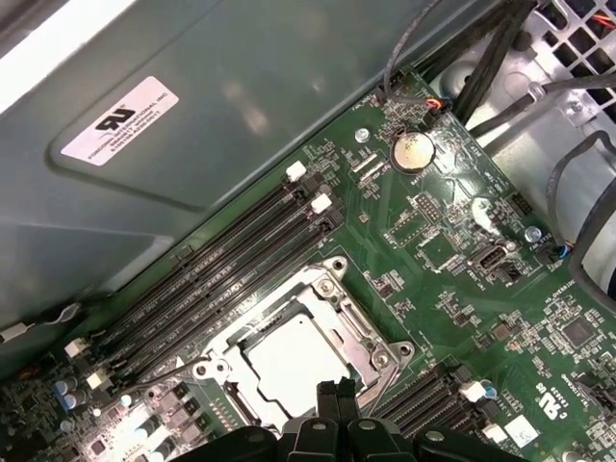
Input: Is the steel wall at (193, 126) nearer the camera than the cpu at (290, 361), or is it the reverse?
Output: steel wall
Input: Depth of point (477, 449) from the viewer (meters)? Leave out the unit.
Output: 0.094
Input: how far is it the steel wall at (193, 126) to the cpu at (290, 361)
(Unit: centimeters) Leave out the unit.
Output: 12.5
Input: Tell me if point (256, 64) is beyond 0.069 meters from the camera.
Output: yes
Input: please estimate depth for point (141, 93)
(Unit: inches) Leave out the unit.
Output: 3.7
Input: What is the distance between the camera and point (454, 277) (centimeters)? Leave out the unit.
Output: 19.6
